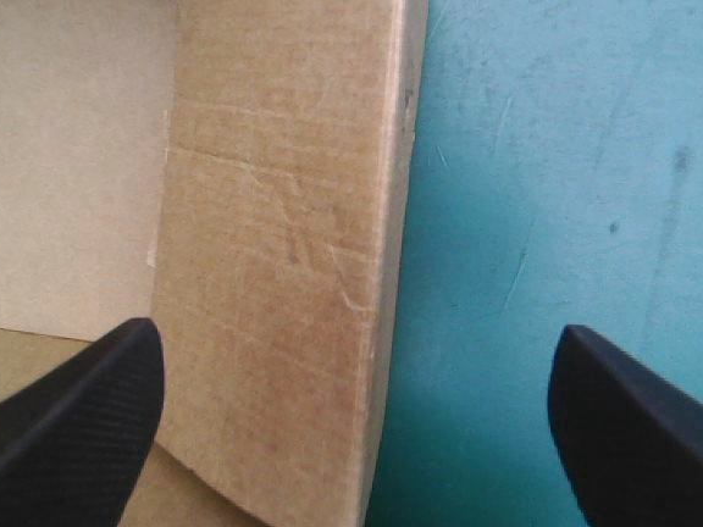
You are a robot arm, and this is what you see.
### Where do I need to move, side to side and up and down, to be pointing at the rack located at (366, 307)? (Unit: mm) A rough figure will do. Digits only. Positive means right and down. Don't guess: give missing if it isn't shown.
missing

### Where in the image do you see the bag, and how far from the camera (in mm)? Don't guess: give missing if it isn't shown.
missing

